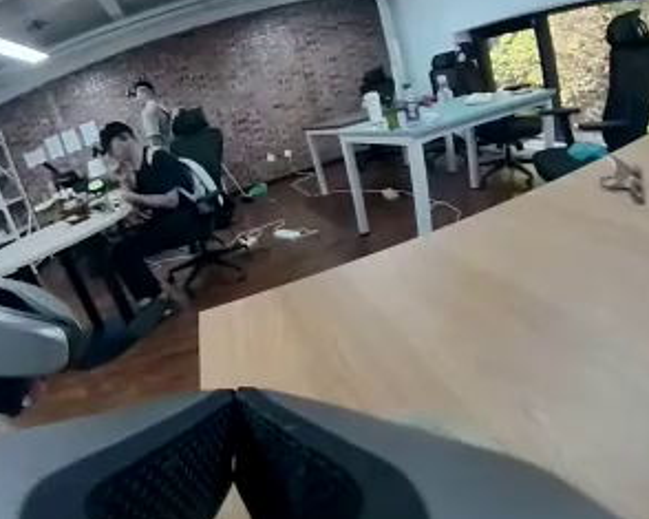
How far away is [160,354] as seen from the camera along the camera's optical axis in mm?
1546

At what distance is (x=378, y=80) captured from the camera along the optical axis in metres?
3.74

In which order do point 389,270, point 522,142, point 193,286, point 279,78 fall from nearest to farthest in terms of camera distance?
point 389,270
point 193,286
point 522,142
point 279,78

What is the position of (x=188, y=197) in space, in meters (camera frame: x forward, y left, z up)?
(1.891, 0.817, 0.376)

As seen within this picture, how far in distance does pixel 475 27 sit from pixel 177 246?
141.59 inches

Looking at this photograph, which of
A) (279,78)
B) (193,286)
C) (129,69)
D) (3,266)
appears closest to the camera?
(3,266)

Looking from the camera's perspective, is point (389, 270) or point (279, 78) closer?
point (389, 270)

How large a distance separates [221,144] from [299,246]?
35.96 inches

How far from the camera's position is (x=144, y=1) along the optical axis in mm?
2902

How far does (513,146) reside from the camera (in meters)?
2.86

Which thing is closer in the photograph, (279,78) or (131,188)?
(131,188)

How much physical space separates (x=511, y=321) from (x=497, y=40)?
3855mm

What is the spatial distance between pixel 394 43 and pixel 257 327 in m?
4.83

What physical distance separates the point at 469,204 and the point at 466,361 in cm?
249.9

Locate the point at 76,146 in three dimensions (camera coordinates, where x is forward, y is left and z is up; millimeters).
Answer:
(3294, 3078, 1421)

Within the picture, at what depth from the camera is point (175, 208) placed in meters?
1.88

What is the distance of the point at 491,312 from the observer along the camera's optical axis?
0.37 metres

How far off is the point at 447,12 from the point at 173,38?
3.27 m

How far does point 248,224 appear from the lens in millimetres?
3118

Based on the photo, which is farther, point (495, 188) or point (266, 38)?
point (266, 38)

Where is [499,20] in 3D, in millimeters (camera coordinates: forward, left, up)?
(2744, -1817, 2200)

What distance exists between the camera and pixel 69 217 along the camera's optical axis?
1557 millimetres

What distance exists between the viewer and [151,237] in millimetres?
1802
